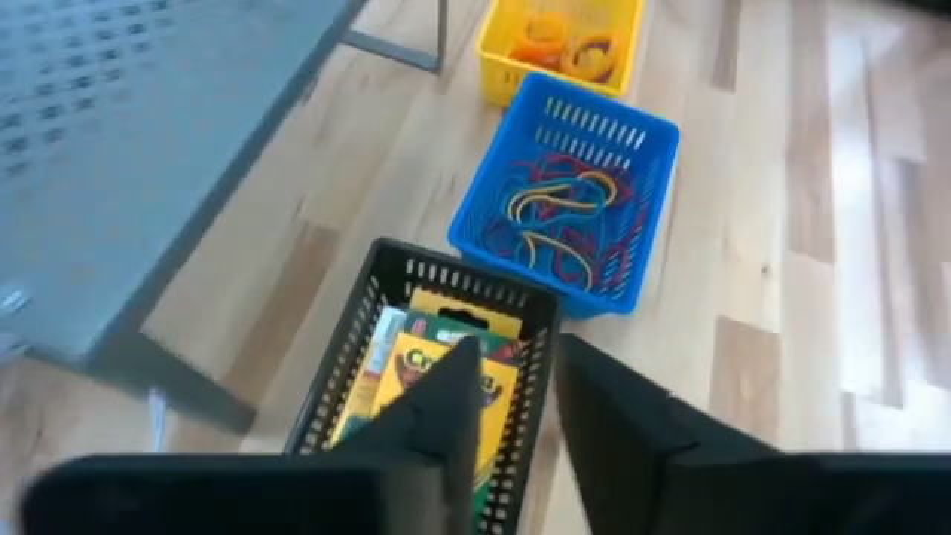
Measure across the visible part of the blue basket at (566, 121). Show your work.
True size ≈ 11.5 cm
Edge pixels: (480, 166), (655, 232)
Apparent size = √((655 - 480)² + (232 - 166)²) = 187 px
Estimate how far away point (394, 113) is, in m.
0.384
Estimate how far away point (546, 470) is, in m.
0.281
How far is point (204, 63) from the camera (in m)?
0.186
